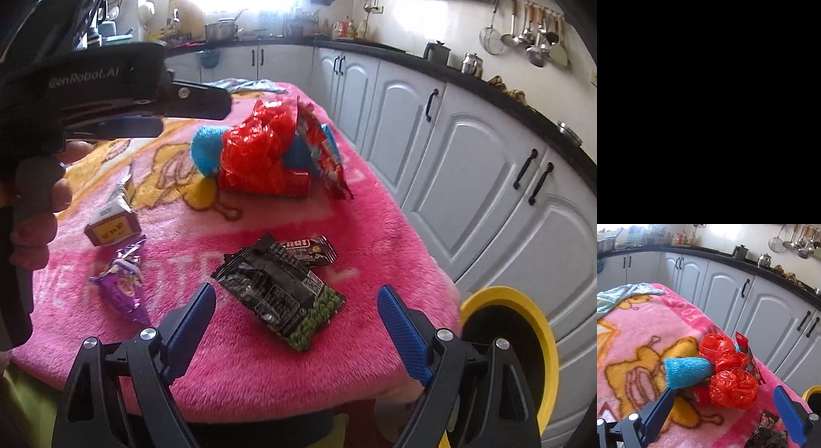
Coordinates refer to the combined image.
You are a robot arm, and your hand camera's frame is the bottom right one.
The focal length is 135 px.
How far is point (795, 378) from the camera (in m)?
0.757
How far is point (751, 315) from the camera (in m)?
0.806
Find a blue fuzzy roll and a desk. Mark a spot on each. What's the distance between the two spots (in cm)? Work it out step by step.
Blue fuzzy roll: at (687, 371), depth ≈ 17.1 cm
Desk: at (634, 337), depth ≈ 25.4 cm
Offset across the image ≈ 16.1 cm
Depth offset = 25.4 − 17.1 = 8.3 cm
Distance = √(offset across the image² + depth offset²) = √(16.1² + 8.3²) = 18.1 cm
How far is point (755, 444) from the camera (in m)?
0.149
